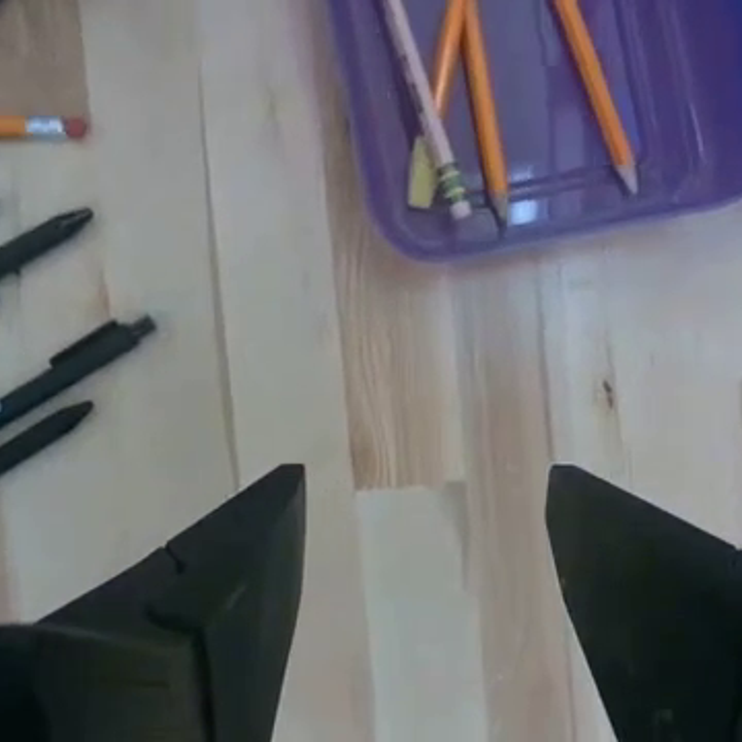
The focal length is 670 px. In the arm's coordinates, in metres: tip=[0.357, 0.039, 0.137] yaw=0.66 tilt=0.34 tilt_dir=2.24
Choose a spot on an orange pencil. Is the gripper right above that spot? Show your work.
Orange pencil: at (584, 52)
Going straight down, the gripper lands at: (393, 415)
Gap right in the picture ≈ 0.070 m
Gap up in the picture ≈ 0.136 m
Picture right, in the arm's axes = (cos(yaw), sin(yaw)) = (cos(0.66), sin(0.66)) = (0.790, 0.613)
Picture up, in the arm's axes = (-sin(yaw), cos(yaw)) = (-0.613, 0.790)
Move = gap right × picture right + gap up × picture up = 0.070 × (0.790, 0.613) + 0.136 × (-0.613, 0.790) = (-0.028, 0.150) m
New position = tip + move = (0.357, 0.039) + (-0.028, 0.150) = (0.329, 0.189) m
Length of the move = √((-0.028)² + 0.150²) = 0.153 m
Lined up (within 0.02 m)? 0.153 ≥ 0.02, so no
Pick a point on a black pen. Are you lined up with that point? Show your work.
Black pen: at (48, 235)
Going straight down, the gripper lands at: (393, 415)
Gap right in the picture ≈ -0.130 m
Gap up in the picture ≈ 0.067 m
Picture right, in the arm's axes = (cos(yaw), sin(yaw)) = (cos(0.66), sin(0.66)) = (0.790, 0.613)
Picture up, in the arm's axes = (-sin(yaw), cos(yaw)) = (-0.613, 0.790)
Move = gap right × picture right + gap up × picture up = -0.130 × (0.790, 0.613) + 0.067 × (-0.613, 0.790) = (-0.144, -0.027) m
New position = tip + move = (0.357, 0.039) + (-0.144, -0.027) = (0.213, 0.012) m
Length of the move = √((-0.144)² + (-0.027)²) = 0.147 m
Lined up (within 0.02 m)? 0.147 ≥ 0.02, so no
